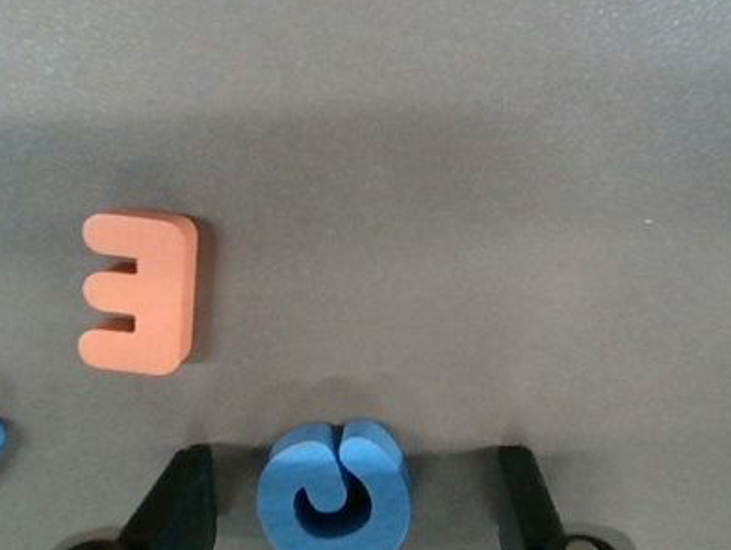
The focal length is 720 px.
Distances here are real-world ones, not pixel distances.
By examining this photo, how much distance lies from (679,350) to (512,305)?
0.036 m

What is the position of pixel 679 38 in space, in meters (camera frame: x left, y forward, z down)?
(-0.059, 0.130, -0.045)

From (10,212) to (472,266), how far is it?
0.309ft

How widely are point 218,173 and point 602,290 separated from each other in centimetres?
8.0

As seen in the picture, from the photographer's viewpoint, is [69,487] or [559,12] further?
[69,487]

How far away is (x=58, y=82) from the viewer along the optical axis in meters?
0.141

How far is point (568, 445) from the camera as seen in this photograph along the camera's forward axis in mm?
152

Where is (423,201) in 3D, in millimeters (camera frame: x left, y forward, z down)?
(-12, 141, -15)

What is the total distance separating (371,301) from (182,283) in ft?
0.123

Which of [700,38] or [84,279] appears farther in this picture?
[84,279]

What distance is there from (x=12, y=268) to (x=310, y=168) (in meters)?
0.066

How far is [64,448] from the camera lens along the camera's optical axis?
0.527ft

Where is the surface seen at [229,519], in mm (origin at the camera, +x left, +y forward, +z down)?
(30, 162, 53)

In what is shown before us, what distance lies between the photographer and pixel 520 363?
148 mm

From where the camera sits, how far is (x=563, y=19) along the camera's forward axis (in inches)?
5.13

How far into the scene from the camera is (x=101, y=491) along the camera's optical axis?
163mm

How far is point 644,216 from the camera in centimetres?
13.8

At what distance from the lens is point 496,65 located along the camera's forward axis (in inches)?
5.26

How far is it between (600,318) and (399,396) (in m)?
0.044

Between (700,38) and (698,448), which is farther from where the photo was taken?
(698,448)

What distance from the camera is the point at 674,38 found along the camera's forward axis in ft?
0.425
